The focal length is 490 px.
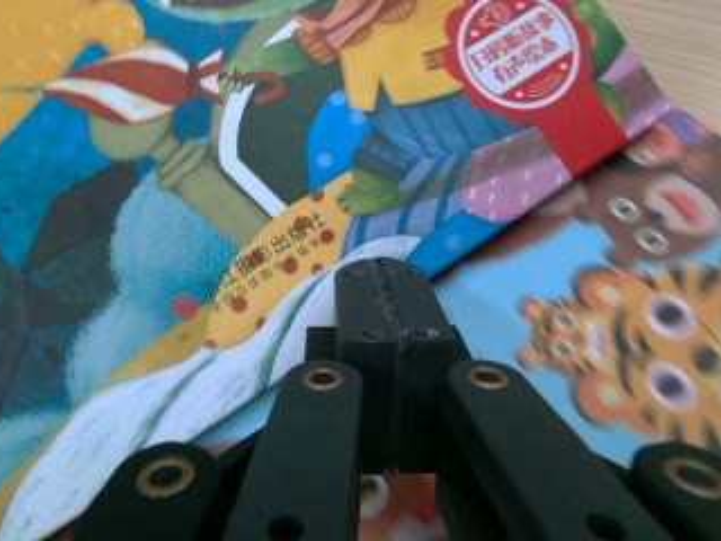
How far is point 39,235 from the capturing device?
12.3 centimetres

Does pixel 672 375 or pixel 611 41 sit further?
pixel 611 41

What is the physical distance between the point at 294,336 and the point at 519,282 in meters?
0.054

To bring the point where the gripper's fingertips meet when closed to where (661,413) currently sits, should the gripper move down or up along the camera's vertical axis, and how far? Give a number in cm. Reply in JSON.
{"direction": "down", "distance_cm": 1.9}

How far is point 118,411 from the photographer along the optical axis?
0.358 feet

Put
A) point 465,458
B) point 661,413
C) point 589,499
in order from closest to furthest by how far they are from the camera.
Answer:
point 589,499, point 465,458, point 661,413

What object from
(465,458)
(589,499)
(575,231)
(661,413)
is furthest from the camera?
(575,231)

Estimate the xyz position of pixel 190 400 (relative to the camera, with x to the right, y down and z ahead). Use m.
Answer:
(-0.034, 0.026, 0.096)

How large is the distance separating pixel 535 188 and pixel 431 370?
0.229ft

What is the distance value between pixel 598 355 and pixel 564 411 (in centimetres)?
1.4

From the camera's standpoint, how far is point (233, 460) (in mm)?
62

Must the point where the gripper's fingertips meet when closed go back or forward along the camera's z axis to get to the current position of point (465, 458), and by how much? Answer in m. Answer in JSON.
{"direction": "back", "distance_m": 0.044}

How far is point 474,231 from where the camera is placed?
122 mm

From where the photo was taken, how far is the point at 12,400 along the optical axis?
11.0 cm

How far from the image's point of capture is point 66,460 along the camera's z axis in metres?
0.104

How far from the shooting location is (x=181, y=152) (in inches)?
4.94

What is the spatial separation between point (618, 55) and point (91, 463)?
16.4cm

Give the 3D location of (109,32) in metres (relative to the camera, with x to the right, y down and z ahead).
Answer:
(-0.067, -0.064, 0.127)

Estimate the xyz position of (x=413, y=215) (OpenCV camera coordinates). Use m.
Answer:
(0.013, -0.014, 0.123)

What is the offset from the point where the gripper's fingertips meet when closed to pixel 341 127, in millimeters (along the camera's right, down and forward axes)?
(-8, -46, 15)

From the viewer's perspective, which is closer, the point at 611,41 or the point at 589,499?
the point at 589,499

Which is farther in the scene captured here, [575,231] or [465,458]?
[575,231]

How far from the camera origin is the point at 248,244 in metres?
0.122

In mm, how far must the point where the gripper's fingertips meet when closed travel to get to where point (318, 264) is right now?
18

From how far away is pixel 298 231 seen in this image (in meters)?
0.123

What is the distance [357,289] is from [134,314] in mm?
64

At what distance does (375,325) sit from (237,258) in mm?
56
